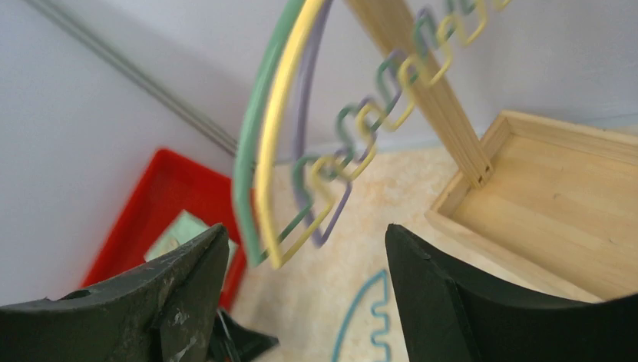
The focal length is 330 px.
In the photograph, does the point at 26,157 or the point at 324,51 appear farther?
the point at 26,157

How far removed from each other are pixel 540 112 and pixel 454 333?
0.620m

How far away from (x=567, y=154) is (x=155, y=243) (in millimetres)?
810

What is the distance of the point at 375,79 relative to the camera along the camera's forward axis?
613mm

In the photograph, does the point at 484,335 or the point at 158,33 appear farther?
the point at 158,33

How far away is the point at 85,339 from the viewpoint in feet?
0.179

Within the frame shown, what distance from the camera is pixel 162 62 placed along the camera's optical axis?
0.722 meters

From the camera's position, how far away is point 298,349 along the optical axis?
25.18 inches

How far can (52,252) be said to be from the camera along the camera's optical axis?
663mm

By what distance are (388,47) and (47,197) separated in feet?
2.368

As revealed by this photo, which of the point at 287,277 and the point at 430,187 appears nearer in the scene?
the point at 430,187

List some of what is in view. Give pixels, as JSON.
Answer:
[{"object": "yellow hanger", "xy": [262, 189]}, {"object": "purple hanger", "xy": [302, 143]}, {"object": "green hanger", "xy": [246, 174]}]

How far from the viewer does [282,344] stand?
0.665 m

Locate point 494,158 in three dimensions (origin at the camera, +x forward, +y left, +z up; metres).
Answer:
(0.596, -0.317, 0.040)

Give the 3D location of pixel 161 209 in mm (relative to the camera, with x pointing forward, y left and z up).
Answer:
(795, 379, -68)

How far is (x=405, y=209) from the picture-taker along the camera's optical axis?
0.662m

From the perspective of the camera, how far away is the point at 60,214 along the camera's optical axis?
2.224 feet

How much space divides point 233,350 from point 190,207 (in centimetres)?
41.0
